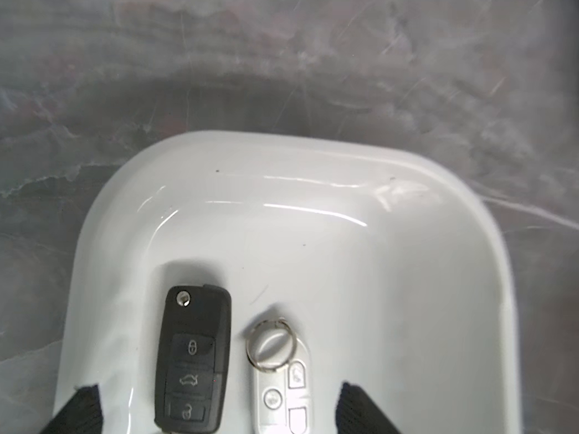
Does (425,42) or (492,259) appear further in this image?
(425,42)

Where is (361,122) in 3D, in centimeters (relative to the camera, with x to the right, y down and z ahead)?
(3.8, -5.1, 21.7)

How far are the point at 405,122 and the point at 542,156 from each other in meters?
0.082

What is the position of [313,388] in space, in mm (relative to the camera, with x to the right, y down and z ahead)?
(10, 80, 196)

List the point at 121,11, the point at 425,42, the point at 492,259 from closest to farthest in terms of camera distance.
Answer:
the point at 492,259, the point at 121,11, the point at 425,42

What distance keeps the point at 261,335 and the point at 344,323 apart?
1.75 inches

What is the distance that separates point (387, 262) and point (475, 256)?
45mm

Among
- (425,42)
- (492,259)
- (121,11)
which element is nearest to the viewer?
(492,259)

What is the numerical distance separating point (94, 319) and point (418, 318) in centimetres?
16.5

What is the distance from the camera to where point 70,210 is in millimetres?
177

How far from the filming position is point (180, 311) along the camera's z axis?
16.8cm

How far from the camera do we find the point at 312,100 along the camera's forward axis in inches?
8.32

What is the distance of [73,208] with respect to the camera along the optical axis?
177 millimetres

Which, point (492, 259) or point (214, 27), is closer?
point (492, 259)

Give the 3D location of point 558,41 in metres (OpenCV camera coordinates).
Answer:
(0.158, -0.100, 0.250)

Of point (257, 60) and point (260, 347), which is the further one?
point (257, 60)

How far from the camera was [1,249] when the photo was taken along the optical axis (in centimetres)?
16.8

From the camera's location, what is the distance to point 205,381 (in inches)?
6.57

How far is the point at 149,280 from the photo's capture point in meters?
0.181

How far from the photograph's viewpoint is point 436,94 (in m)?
0.229

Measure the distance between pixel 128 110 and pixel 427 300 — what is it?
0.599ft

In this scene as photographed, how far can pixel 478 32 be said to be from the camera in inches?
9.38

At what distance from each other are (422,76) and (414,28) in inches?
1.10
